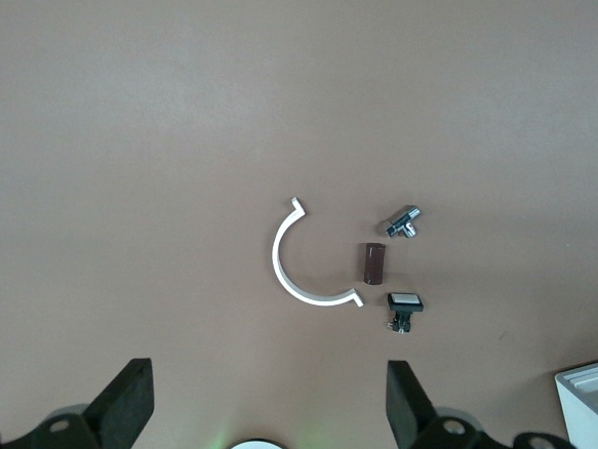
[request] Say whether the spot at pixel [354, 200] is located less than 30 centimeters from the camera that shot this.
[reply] no
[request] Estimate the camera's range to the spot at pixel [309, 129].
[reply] ~59.4 centimeters
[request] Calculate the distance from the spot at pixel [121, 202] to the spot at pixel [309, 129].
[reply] ~31.5 centimeters
